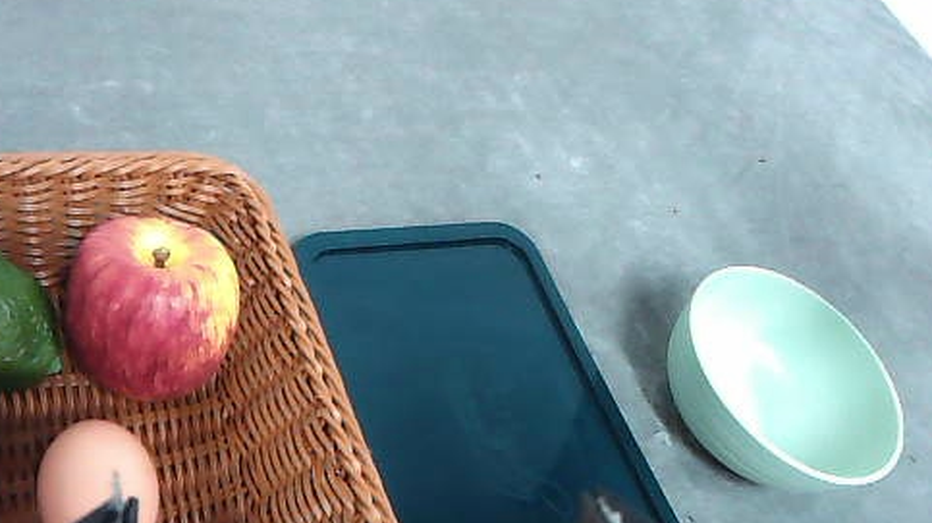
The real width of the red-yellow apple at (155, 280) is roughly 7 cm.
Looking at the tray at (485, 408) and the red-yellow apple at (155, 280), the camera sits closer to the red-yellow apple.
